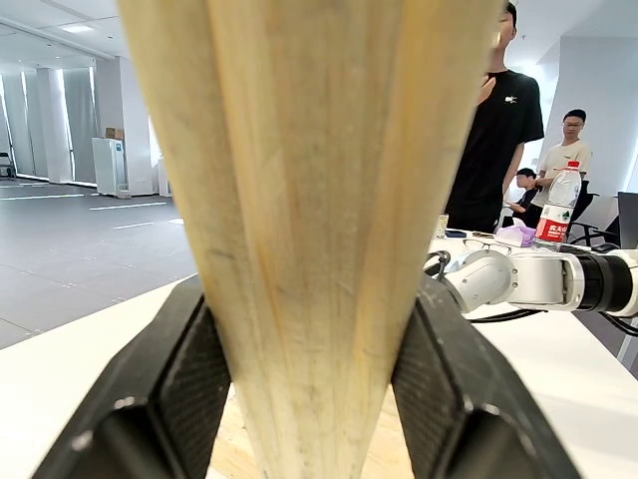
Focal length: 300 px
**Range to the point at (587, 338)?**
48 centimetres, roughly.

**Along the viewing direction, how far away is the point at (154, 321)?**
6 centimetres or so.

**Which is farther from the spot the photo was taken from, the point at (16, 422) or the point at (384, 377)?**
It's the point at (16, 422).

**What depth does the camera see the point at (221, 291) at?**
I'd estimate 6 centimetres.

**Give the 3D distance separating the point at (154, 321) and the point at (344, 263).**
I get 4 centimetres.

